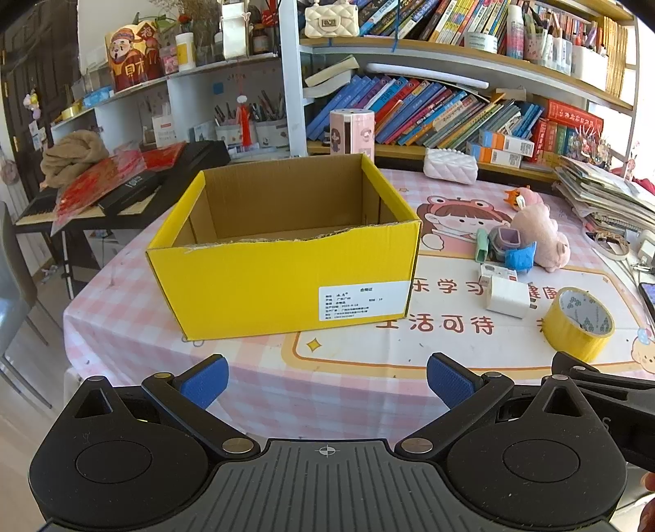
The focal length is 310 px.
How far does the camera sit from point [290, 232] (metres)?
0.471 metres
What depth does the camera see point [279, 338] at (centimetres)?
30.7 centimetres
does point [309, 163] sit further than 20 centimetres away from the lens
yes
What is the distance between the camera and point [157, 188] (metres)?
0.627 metres
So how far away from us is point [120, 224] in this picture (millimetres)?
582 millimetres
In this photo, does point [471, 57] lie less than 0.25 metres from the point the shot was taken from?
no
